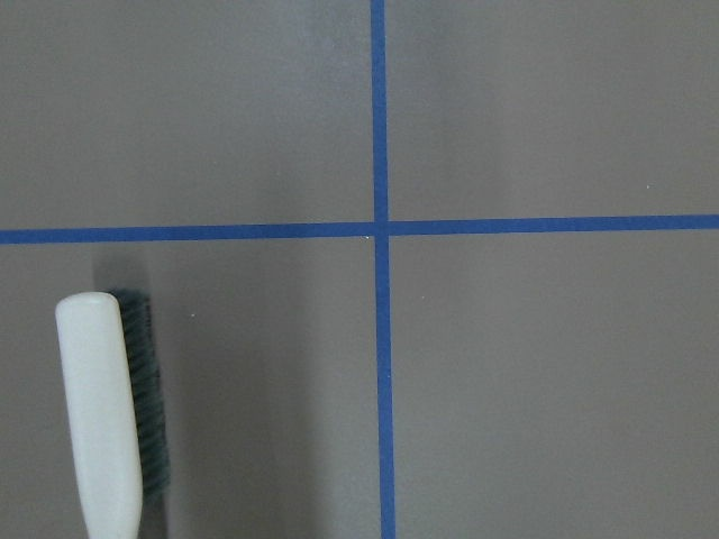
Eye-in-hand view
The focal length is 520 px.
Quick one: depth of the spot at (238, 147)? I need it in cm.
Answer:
about 37 cm
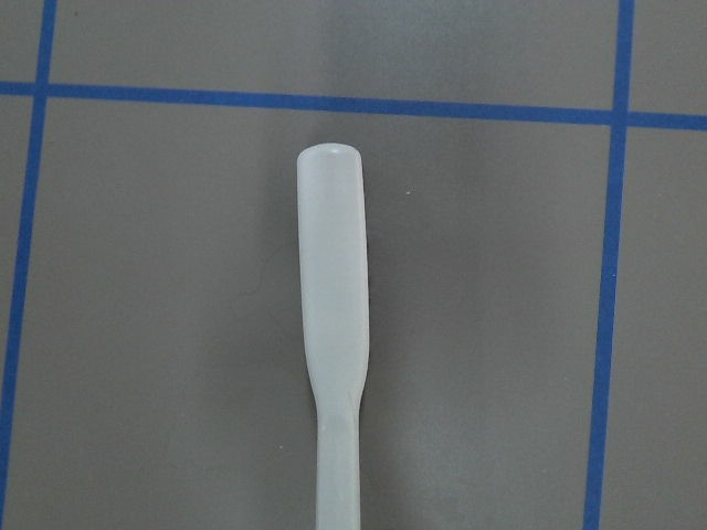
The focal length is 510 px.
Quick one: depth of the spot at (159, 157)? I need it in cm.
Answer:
about 36 cm
